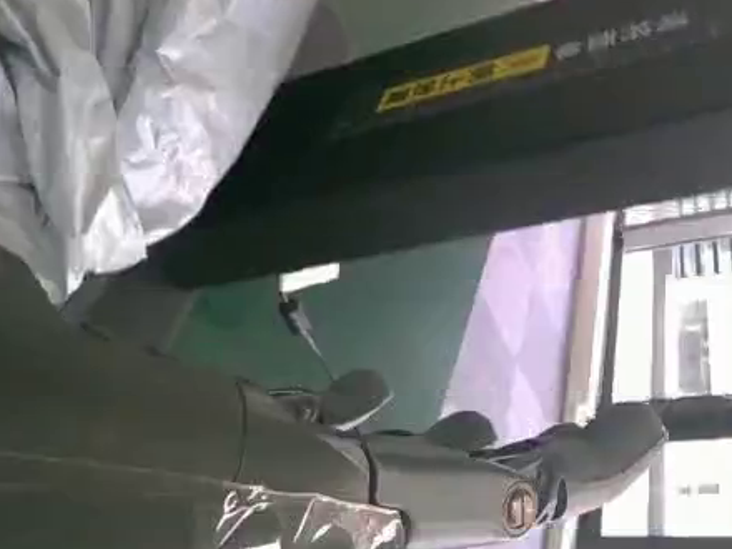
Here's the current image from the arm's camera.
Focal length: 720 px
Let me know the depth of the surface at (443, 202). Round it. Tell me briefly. 12 inches from the camera.
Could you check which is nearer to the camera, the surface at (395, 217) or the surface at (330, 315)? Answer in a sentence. The surface at (395, 217) is in front.
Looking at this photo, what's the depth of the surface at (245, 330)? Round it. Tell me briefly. Maybe 18 inches.
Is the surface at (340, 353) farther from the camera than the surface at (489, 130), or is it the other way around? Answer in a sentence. I'd go with the surface at (340, 353).
